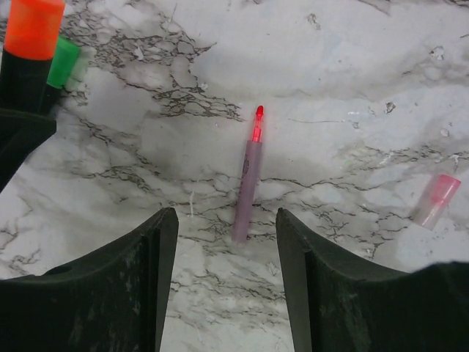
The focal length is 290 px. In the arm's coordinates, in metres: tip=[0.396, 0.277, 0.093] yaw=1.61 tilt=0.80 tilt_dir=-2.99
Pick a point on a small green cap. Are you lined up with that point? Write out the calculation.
Small green cap: pixel (67, 51)
Spot straight below the gripper: (239, 197)
Offset right in the image ≈ -0.121 m
Offset up in the image ≈ 0.108 m
Image right, in the arm's axes = (cos(yaw), sin(yaw)) = (cos(1.61), sin(1.61)) = (-0.039, 0.999)
Image up, in the arm's axes = (-sin(yaw), cos(yaw)) = (-0.999, -0.039)
Move = offset right × image right + offset up × image up = -0.121 × (-0.039, 0.999) + 0.108 × (-0.999, -0.039) = (-0.103, -0.125) m
New position = tip + move = (0.396, 0.277) + (-0.103, -0.125) = (0.293, 0.152) m
Length of the move = √((-0.103)² + (-0.125)²) = 0.162 m
Lined up (within 0.02 m)? 0.162 ≥ 0.02, so no
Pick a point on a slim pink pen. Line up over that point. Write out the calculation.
Slim pink pen: pixel (251, 166)
Spot straight below the gripper: (239, 197)
Offset right in the image ≈ 0.010 m
Offset up in the image ≈ 0.023 m
Image right, in the arm's axes = (cos(yaw), sin(yaw)) = (cos(1.61), sin(1.61)) = (-0.039, 0.999)
Image up, in the arm's axes = (-sin(yaw), cos(yaw)) = (-0.999, -0.039)
Move = offset right × image right + offset up × image up = 0.010 × (-0.039, 0.999) + 0.023 × (-0.999, -0.039) = (-0.023, 0.009) m
New position = tip + move = (0.396, 0.277) + (-0.023, 0.009) = (0.373, 0.286) m
Length of the move = √((-0.023)² + 0.009²) = 0.025 m
Already lined up (within 0.02 m)? 0.025 ≥ 0.02, so no
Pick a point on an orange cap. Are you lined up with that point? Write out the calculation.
Orange cap: pixel (33, 27)
Spot straight below the gripper: (239, 197)
Offset right in the image ≈ -0.101 m
Offset up in the image ≈ 0.101 m
Image right, in the arm's axes = (cos(yaw), sin(yaw)) = (cos(1.61), sin(1.61)) = (-0.039, 0.999)
Image up, in the arm's axes = (-sin(yaw), cos(yaw)) = (-0.999, -0.039)
Move = offset right × image right + offset up × image up = -0.101 × (-0.039, 0.999) + 0.101 × (-0.999, -0.039) = (-0.097, -0.105) m
New position = tip + move = (0.396, 0.277) + (-0.097, -0.105) = (0.299, 0.172) m
Length of the move = √((-0.097)² + (-0.105)²) = 0.143 m
Lined up (within 0.02 m)? 0.143 ≥ 0.02, so no
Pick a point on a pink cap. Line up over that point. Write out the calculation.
Pink cap: pixel (443, 187)
Spot straight below the gripper: (239, 197)
Offset right in the image ≈ 0.145 m
Offset up in the image ≈ 0.006 m
Image right, in the arm's axes = (cos(yaw), sin(yaw)) = (cos(1.61), sin(1.61)) = (-0.039, 0.999)
Image up, in the arm's axes = (-sin(yaw), cos(yaw)) = (-0.999, -0.039)
Move = offset right × image right + offset up × image up = 0.145 × (-0.039, 0.999) + 0.006 × (-0.999, -0.039) = (-0.012, 0.145) m
New position = tip + move = (0.396, 0.277) + (-0.012, 0.145) = (0.384, 0.422) m
Length of the move = √((-0.012)² + 0.145²) = 0.145 m
Already lined up (within 0.02 m)? 0.145 ≥ 0.02, so no
